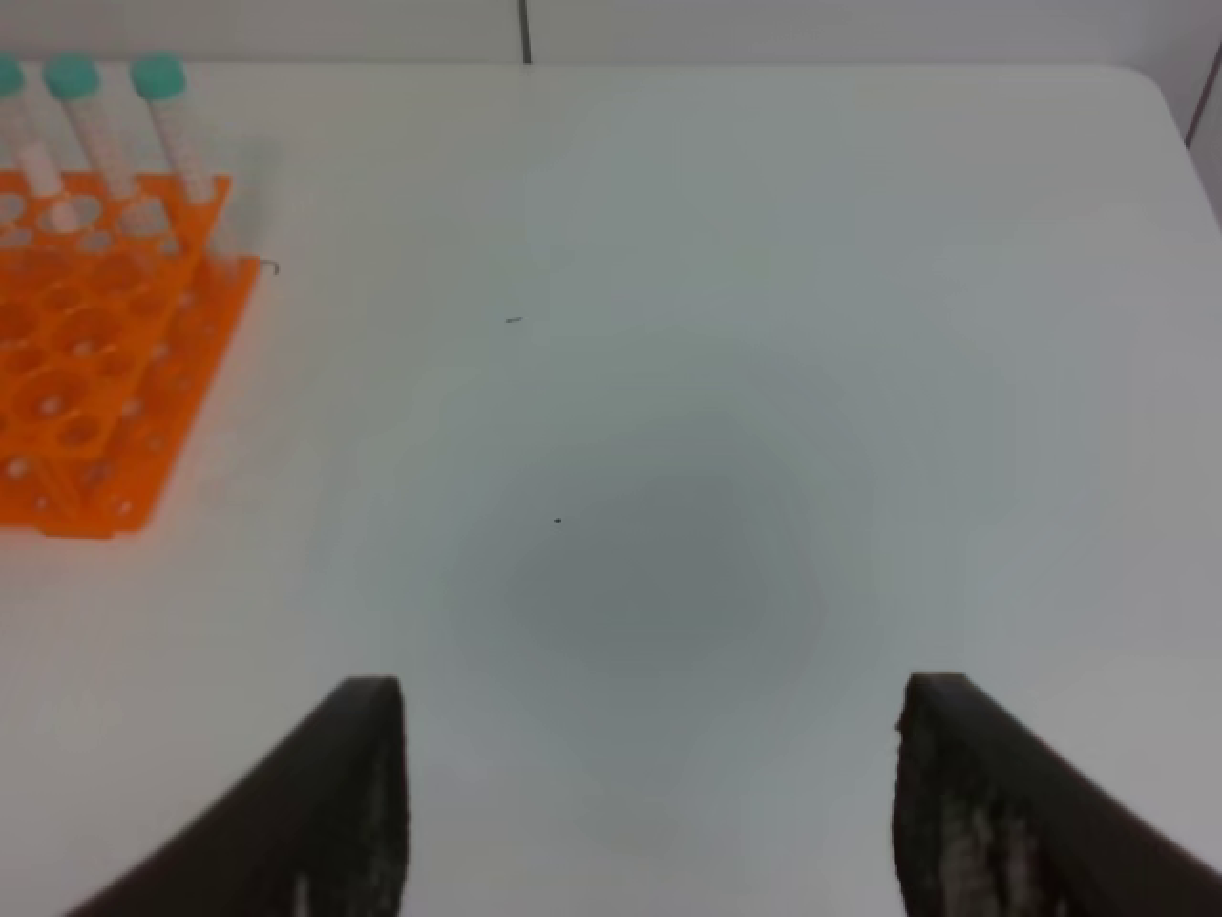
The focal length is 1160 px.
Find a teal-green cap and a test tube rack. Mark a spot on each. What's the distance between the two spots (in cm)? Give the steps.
Teal-green cap: pixel (159, 77), depth ≈ 47.4 cm
Test tube rack: pixel (117, 319), depth ≈ 46.0 cm
Difference in the image plane ≈ 10.0 cm
Depth difference = 47.4 − 46.0 = 1.4 cm
Total distance = √(difference in the image plane² + depth difference²) = √(10.0² + 1.4²) = 10.1 cm
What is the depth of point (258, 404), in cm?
50.4
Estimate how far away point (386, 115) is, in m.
0.646
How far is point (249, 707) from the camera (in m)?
0.108
